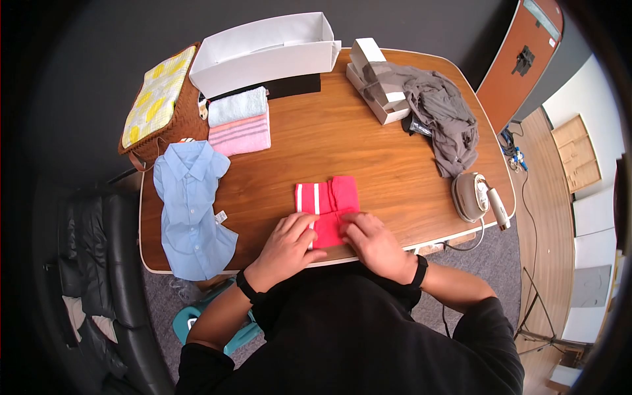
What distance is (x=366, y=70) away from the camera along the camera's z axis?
463 millimetres

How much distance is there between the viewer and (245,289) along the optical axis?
0.34m

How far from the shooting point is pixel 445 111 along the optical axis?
443 mm

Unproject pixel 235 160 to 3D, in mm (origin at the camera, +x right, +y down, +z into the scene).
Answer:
(-239, -119, 509)

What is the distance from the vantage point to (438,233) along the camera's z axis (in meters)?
0.47

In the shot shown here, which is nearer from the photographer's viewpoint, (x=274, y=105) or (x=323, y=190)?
(x=323, y=190)

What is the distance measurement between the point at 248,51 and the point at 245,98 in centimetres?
22.1

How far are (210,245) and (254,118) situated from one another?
0.36m

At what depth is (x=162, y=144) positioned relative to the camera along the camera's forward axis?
0.39m

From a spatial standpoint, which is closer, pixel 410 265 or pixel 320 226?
pixel 410 265

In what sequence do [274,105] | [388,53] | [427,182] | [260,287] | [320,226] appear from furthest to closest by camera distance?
[388,53] → [274,105] → [427,182] → [320,226] → [260,287]

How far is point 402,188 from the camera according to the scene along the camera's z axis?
1.610 feet

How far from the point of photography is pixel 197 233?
0.46m

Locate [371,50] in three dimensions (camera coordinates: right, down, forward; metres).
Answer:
(0.135, -0.425, 0.428)

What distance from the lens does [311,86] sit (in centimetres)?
52.3

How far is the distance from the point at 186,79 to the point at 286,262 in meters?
0.53

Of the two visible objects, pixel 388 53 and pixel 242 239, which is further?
pixel 388 53

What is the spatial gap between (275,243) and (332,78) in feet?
1.73

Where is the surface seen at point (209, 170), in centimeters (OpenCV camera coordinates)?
(-27.9, -8.3, 43.6)

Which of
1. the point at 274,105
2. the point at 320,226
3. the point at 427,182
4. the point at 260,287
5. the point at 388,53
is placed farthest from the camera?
the point at 388,53

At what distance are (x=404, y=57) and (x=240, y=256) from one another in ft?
2.97

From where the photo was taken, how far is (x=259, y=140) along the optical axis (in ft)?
1.60

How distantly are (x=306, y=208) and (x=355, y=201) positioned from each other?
116 mm
